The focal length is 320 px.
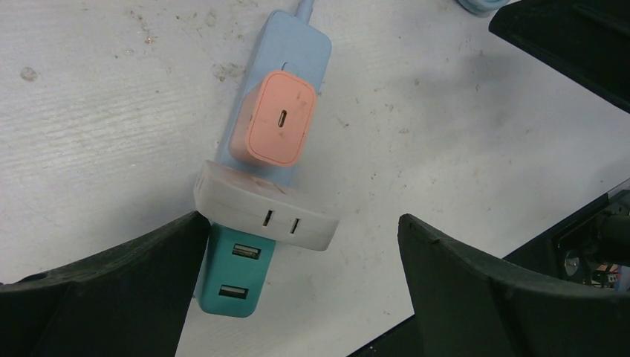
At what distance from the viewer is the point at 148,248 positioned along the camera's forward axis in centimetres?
9.7

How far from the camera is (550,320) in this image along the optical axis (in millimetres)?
54

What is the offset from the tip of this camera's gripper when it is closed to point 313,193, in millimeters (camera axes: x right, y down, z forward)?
(5, -9, 84)

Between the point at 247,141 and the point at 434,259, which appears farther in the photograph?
the point at 247,141

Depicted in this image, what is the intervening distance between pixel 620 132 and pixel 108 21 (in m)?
0.600

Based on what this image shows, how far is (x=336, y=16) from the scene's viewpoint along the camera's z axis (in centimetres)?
23.8

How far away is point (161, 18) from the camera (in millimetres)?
186

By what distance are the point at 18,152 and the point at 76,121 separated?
1.18 inches

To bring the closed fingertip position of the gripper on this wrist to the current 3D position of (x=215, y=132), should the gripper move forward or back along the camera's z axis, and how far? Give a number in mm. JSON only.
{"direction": "forward", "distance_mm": 53}

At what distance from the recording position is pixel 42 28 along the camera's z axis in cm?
16.2

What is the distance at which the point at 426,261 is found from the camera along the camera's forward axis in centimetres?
11.2

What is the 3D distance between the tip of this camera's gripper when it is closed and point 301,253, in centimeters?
8.9

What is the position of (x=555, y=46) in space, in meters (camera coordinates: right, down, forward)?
(0.117, -0.066, 0.153)

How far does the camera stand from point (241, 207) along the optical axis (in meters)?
0.127

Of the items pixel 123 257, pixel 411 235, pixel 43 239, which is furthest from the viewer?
pixel 43 239

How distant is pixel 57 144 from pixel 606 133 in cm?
58.5

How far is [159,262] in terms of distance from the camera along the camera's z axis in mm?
104

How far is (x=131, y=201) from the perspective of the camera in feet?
0.599

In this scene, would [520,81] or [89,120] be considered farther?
[520,81]

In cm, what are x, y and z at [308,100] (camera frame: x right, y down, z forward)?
(-0.2, -3.9, 15.4)

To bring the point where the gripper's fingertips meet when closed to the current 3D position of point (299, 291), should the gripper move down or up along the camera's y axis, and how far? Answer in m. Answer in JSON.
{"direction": "down", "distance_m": 0.062}

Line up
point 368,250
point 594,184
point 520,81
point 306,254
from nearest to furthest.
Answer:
point 306,254 < point 368,250 < point 520,81 < point 594,184

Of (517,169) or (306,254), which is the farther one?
(517,169)

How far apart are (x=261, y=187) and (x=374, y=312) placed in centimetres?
17.3

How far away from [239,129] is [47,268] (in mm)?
125

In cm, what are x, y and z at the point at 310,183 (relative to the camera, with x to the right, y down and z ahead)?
(-0.2, 0.1, 23.2)

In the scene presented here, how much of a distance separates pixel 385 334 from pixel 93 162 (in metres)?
0.247
